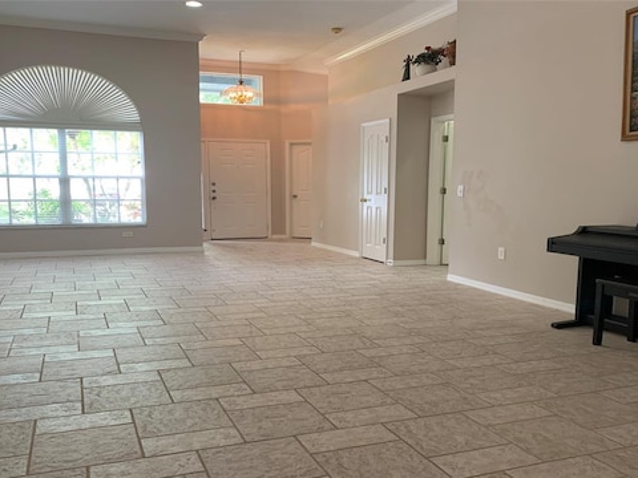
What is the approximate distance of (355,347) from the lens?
3.46 m

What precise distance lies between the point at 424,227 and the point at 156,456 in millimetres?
5476

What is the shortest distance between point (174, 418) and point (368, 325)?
6.08 feet

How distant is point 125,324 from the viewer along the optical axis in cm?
402

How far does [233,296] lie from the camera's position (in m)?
5.01

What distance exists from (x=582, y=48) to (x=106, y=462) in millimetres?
4184

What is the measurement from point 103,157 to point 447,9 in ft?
16.8

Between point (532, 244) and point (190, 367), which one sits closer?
point (190, 367)

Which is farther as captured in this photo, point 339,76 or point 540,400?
point 339,76

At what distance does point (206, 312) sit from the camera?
173 inches

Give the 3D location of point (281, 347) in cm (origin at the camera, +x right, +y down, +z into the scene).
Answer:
(-23, 68, 346)

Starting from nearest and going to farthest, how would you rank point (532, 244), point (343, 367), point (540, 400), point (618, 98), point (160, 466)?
point (160, 466)
point (540, 400)
point (343, 367)
point (618, 98)
point (532, 244)

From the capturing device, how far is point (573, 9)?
4.24 m

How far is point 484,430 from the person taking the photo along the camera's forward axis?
7.41ft

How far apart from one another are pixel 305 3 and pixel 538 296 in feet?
14.1

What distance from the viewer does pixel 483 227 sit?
209 inches

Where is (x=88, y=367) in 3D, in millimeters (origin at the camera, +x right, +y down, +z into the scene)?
(-1267, 706, 3101)

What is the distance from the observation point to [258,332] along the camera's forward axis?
3812 millimetres

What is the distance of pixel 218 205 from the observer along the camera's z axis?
403 inches

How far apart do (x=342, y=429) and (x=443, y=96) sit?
5.31m

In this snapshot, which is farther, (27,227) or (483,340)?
(27,227)

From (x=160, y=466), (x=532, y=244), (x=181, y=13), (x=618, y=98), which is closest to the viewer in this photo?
(x=160, y=466)

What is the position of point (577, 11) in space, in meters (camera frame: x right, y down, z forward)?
(2.02, -1.78, 4.20)
